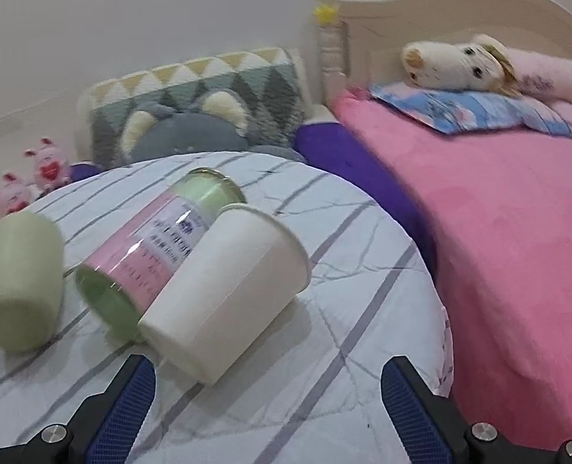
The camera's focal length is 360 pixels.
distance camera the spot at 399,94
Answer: 1035 mm
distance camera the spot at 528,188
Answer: 636 mm
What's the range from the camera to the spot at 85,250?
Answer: 318 mm
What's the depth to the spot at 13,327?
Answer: 194 mm
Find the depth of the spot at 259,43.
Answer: 1091 mm
